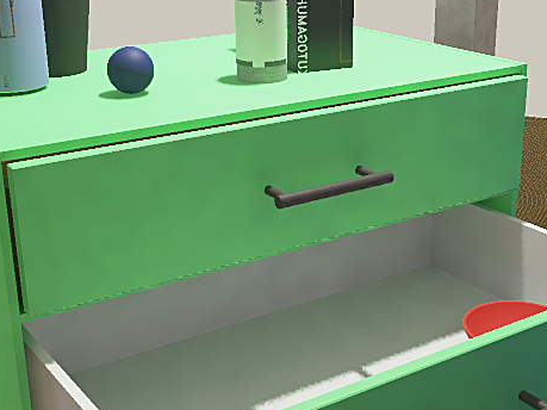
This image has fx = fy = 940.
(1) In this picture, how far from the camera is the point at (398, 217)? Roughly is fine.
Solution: approximately 0.85 m
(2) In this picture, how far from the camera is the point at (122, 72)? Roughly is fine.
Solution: approximately 0.78 m
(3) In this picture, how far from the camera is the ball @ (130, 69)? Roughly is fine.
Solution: approximately 0.78 m
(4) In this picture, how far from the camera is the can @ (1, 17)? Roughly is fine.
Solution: approximately 0.78 m
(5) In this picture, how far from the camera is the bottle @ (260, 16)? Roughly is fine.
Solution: approximately 0.82 m
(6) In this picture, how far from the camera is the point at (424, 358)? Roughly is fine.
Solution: approximately 0.64 m
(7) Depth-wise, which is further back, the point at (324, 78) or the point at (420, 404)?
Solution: the point at (324, 78)
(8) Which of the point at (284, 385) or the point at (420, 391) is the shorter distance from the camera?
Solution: the point at (420, 391)
